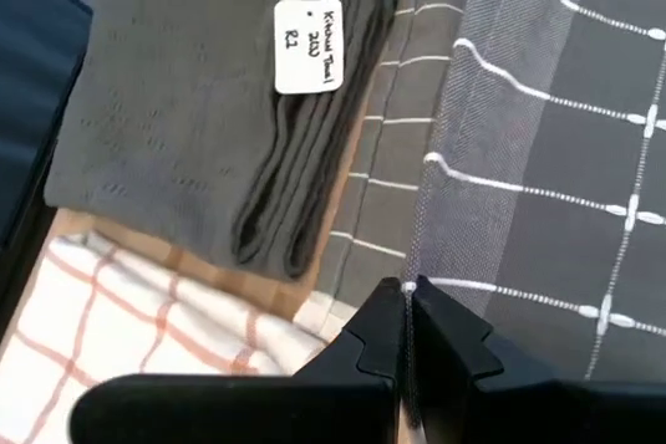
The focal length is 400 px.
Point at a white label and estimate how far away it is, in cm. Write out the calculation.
Position in the image: (308, 46)
Opposite edges: (275, 47), (342, 47)
Size in the image = 342 − 275 = 67 px
True size ≈ 3.4 cm
Distance from the camera = focal length × true size / size in the image = 400 × 3.4 / 67 = 20.3 cm
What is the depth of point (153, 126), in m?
0.258
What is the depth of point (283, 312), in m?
0.207
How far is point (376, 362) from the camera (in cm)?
6.2
